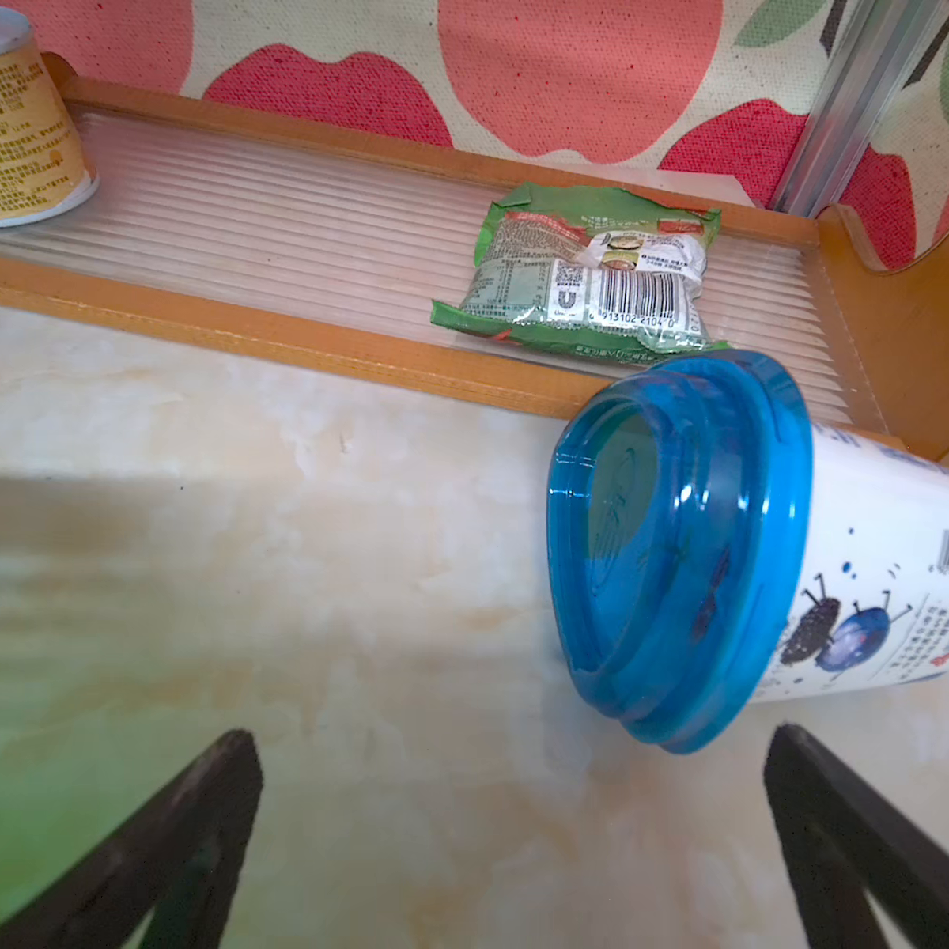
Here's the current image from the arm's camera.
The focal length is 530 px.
end effector advance needed to reach the green packet seen at (589,258) - 193 millimetres
shift to point the jaws at the green packet seen at (589,258) - right: 36 millimetres and up: 55 millimetres
